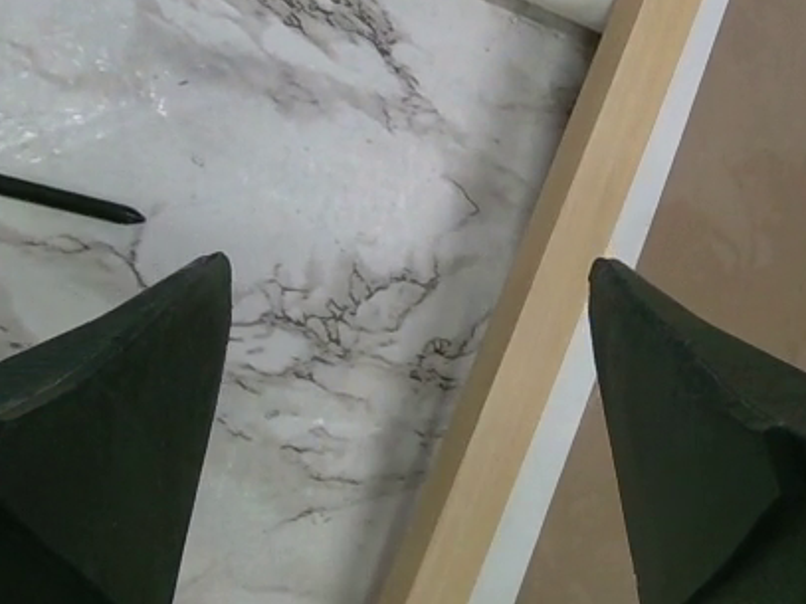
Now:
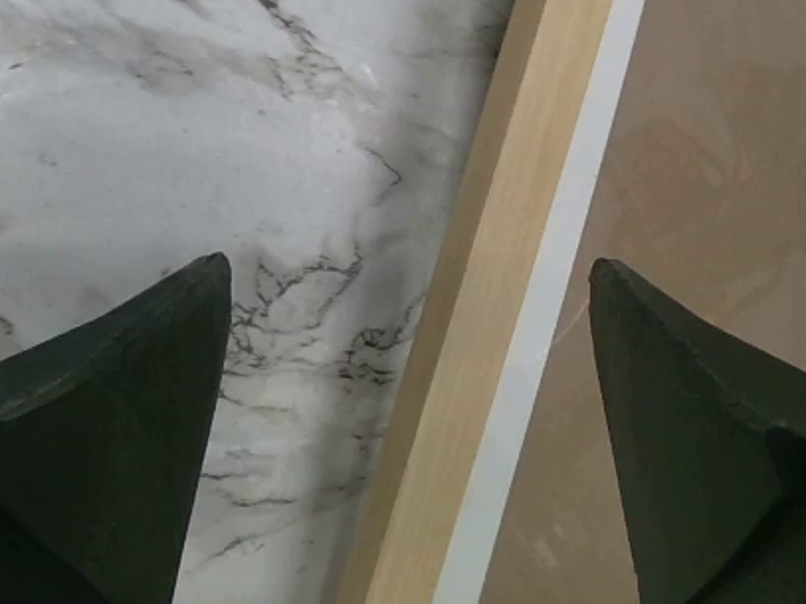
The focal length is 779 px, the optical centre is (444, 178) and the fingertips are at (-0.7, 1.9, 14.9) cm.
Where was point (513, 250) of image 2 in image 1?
[569, 287]
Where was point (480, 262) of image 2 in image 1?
[539, 292]
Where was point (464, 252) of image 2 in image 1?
[527, 282]
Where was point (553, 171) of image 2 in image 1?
[610, 218]
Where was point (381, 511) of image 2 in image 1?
[433, 506]
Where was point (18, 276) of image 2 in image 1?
[164, 252]
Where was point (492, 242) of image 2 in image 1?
[552, 276]
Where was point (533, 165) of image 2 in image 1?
[594, 210]
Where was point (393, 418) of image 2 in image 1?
[452, 422]
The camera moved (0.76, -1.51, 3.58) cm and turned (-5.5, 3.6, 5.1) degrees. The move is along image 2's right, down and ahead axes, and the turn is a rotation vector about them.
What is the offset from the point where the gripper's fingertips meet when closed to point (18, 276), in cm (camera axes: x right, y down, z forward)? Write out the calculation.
Match in image 1: (164, 252)
Lens distortion: small
Corrected for the turn = (164, 252) rotated by (5.5, -3.6, -5.1) degrees = (114, 205)
Shift in x = 114 − 18 = 96 px
Pixels from centre = 114 − 444 = -330 px
Depth = (focal length × move right − pixels from centre × move ahead) ÷ shift = (779 × 0.76 − (-330) × 3.58) ÷ 96 = (592.04 − (-1181.4)) ÷ 96 = 1773.44 ÷ 96 = 18.5 cm
Right of the camera = (x − centre x) × depth ÷ focal length = (18 − 444) × 18.5 ÷ 779 = -10.1 cm
Down from the camera = (y − centre y) × depth ÷ focal length = (276 − 178) × 18.5 ÷ 779 = 2.3 cm
From the fingertips = (right, down, depth) − fingertips = (-10.1, 2.3, 18.5) − (-0.7, 1.9, 14.9) = (-9.4, 0.4, 3.6) cm
Between the fingers? no
